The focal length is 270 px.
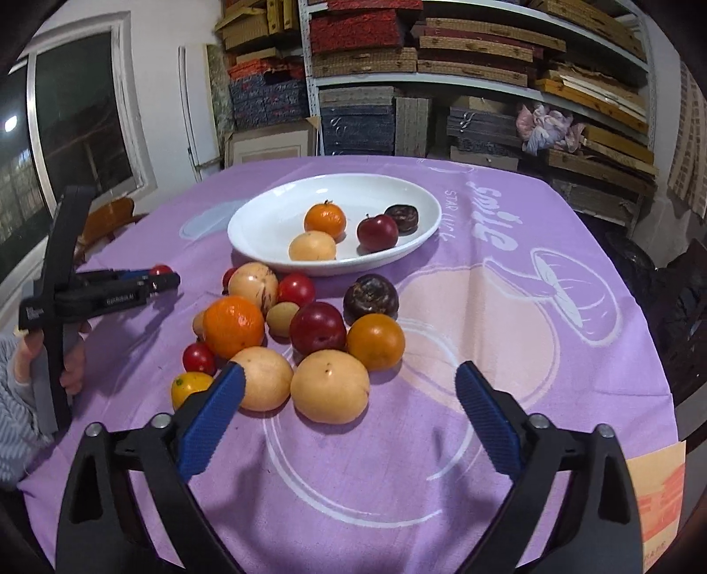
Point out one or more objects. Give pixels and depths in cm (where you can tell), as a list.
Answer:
- mandarin (325, 220): 28.0 cm
- tomato (160, 270)
- pale yellow fruit (312, 246): 24.5 cm
- dark wrinkled fruit (402, 217): 29.2 cm
- orange printed sheet (659, 495)
- white oval plate (265, 225): 34.6 cm

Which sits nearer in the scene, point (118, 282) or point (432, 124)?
point (118, 282)

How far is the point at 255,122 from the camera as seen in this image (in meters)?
1.409

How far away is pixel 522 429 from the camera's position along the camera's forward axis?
0.058 m

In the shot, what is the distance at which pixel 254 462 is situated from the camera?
0.436 ft

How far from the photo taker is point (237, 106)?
136.4 centimetres

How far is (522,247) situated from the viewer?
0.290 meters

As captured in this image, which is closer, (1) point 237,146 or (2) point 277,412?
(2) point 277,412

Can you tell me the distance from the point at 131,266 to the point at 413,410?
44.9cm

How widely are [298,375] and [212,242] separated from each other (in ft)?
0.954

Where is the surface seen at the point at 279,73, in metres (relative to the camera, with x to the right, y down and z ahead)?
(-0.449, -1.398, 1.289)

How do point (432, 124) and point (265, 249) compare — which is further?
point (432, 124)

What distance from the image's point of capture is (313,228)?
0.933 ft

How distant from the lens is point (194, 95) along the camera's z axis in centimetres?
109.2

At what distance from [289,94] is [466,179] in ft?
4.325

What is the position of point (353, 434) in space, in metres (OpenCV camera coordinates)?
(0.003, 0.085, 0.146)

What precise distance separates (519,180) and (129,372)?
76.5 centimetres

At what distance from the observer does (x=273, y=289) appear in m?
0.215
